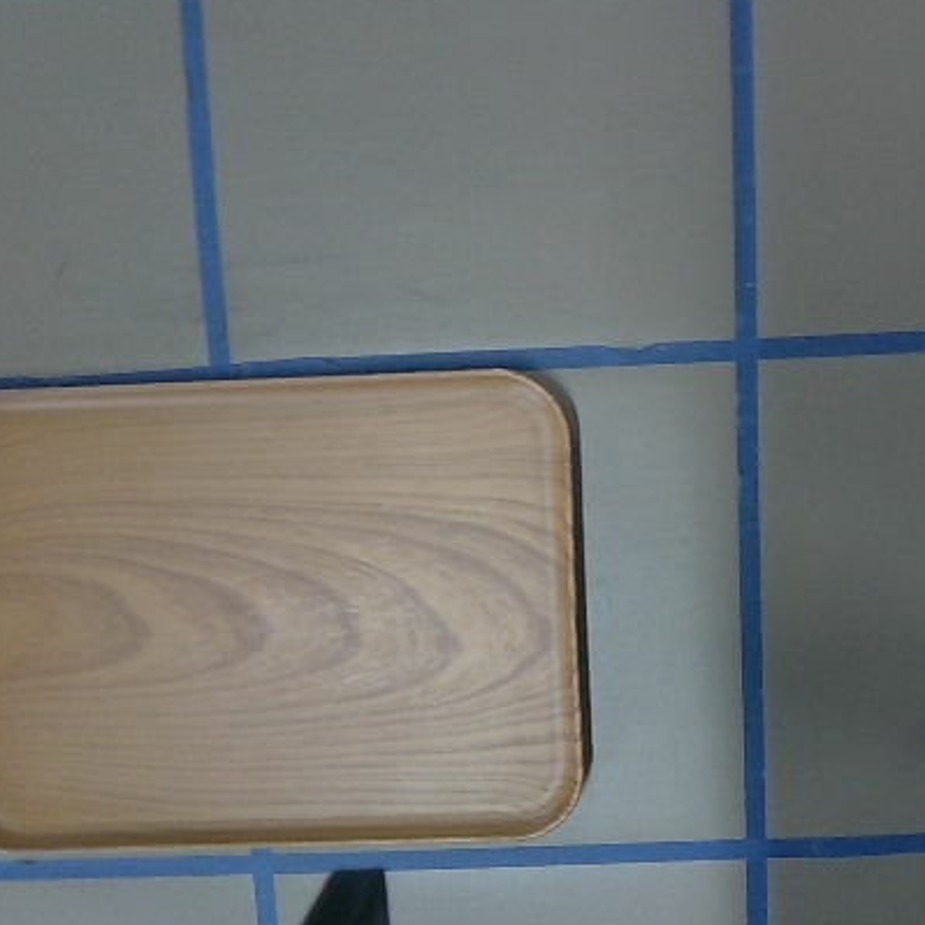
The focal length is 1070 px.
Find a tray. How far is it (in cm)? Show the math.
Location: (256, 608)
Edge pixels: (238, 383), (256, 842)
Span in pixels = √((256 - 238)² + (842 - 383)²) = 459 px
Physical span ≈ 22.4 cm
Distance = focal length · physical span / span in pixels = 1070 · 22.4 / 459 = 52.2 cm
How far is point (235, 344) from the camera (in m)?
0.50
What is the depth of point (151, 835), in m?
0.53
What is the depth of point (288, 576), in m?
0.51
